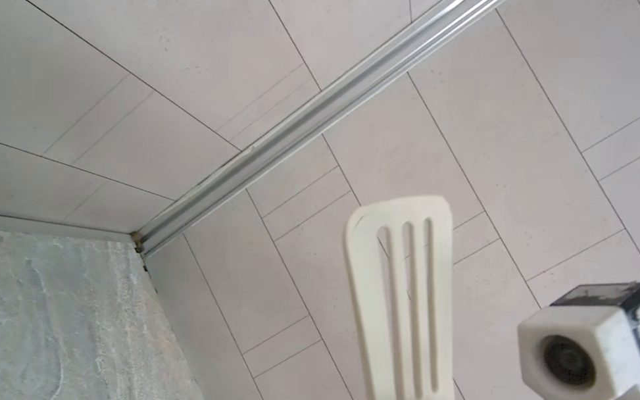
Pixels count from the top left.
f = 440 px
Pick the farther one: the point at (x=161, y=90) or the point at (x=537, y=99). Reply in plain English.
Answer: The point at (x=537, y=99) is further.
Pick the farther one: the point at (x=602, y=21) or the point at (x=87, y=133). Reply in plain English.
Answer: The point at (x=602, y=21) is further.
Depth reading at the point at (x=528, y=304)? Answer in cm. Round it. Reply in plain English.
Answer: It's 56 centimetres away.
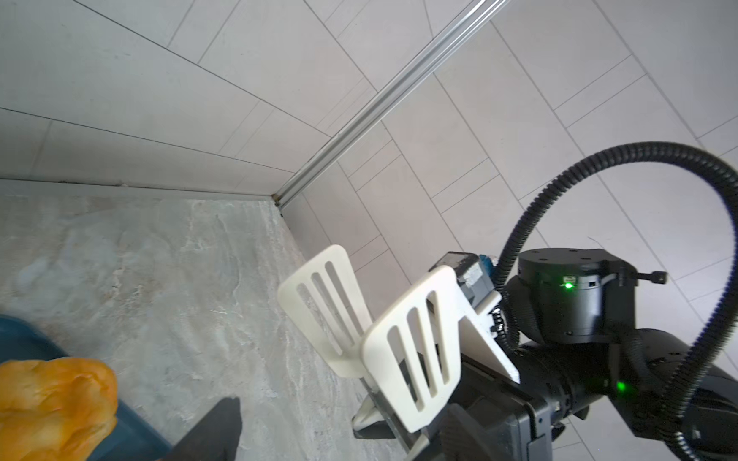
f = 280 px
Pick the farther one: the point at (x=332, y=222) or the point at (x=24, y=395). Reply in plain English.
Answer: The point at (x=332, y=222) is further.
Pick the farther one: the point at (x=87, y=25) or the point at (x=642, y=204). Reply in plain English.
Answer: The point at (x=642, y=204) is further.
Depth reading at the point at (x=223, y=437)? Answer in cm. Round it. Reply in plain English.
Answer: It's 7 centimetres away.
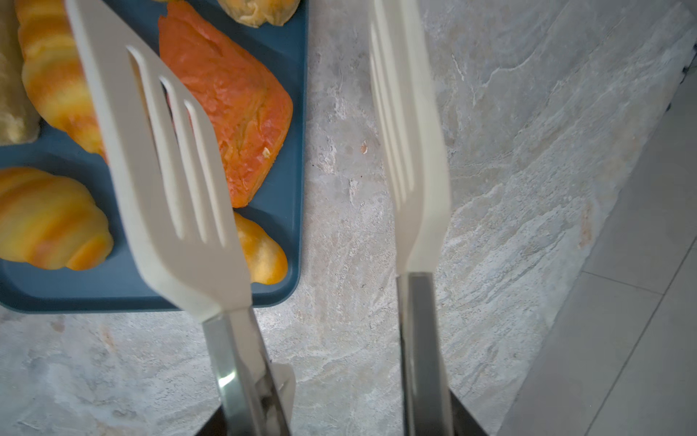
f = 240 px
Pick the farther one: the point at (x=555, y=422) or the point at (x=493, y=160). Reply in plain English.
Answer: The point at (x=555, y=422) is further.
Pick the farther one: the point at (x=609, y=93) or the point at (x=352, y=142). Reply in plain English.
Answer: The point at (x=609, y=93) is further.
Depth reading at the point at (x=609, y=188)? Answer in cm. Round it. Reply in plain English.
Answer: It's 32 centimetres away.
